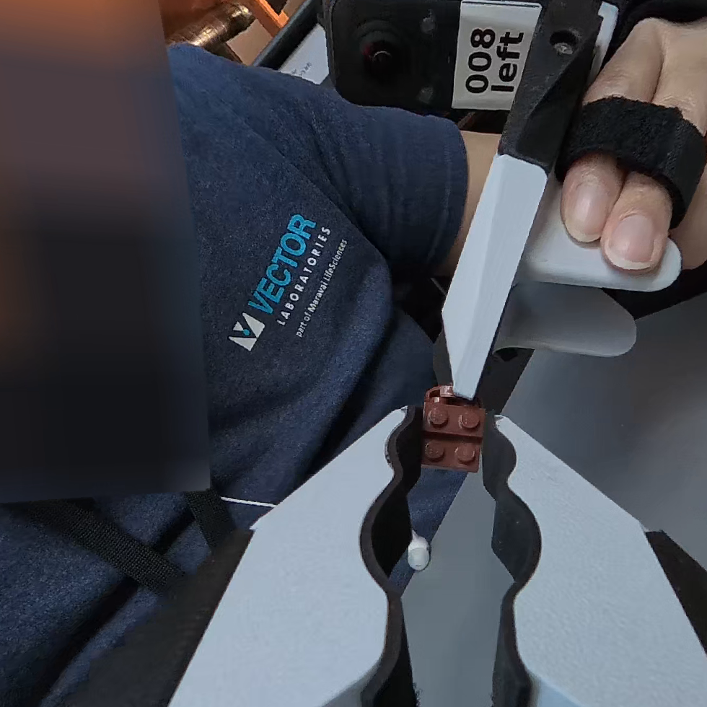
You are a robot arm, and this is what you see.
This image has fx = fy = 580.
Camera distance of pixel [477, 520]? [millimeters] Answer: 304 mm
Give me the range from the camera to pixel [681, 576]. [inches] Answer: 2.9 in
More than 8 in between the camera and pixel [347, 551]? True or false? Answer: false
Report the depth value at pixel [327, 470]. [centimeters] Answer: 11.0 cm
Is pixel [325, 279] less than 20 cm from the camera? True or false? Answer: false
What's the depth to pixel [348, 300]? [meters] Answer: 0.391 m
